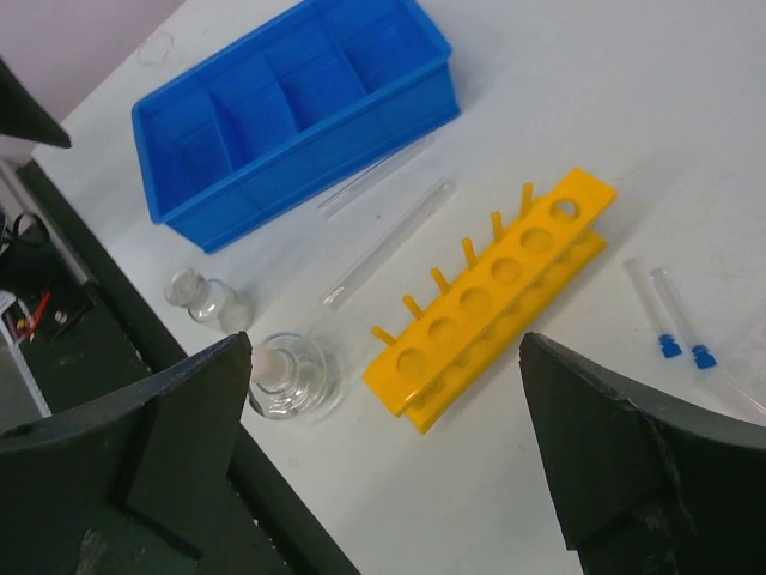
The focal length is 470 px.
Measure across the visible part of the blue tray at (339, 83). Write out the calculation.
Actual size ≈ 34.8 cm
Opposite edges: (145, 190), (436, 28)
Size in pixels = √((436 − 145)² + (190 − 28)²) = 333 px
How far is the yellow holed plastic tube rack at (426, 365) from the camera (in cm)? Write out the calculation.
Actual size ≈ 22.7 cm
Opposite edges: (380, 400), (594, 179)
Size in pixels = √((594 − 380)² + (400 − 179)²) = 308 px
Depth = focal length × actual size ÷ size in pixels = 470 × 22.7 ÷ 308 = 34.6 cm
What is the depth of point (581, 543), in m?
0.104
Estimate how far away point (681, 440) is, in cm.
6.8
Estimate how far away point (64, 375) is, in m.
0.544
